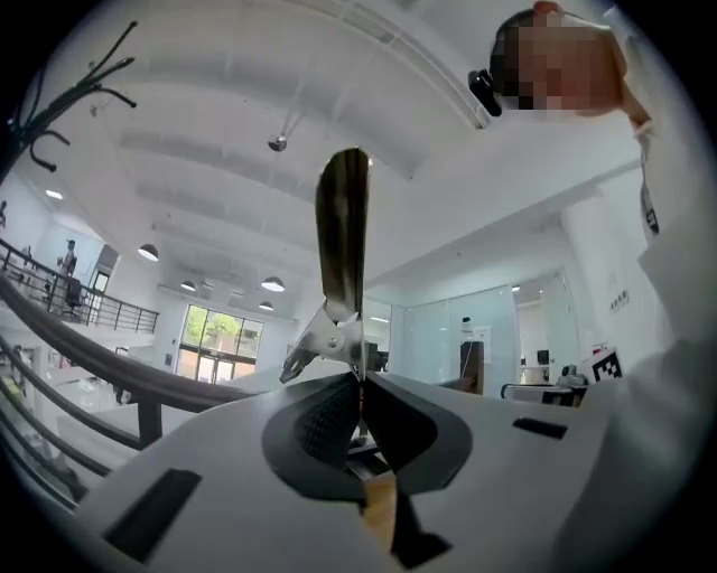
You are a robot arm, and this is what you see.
| the point at column 474, row 162 compared to the point at column 277, row 247, nearer | The point at column 474, row 162. |
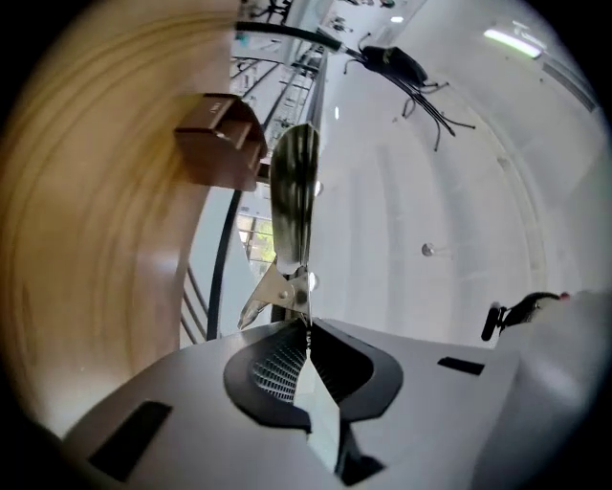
| the point at column 344, row 137 compared to the point at column 434, row 189, nearer | The point at column 434, row 189. |
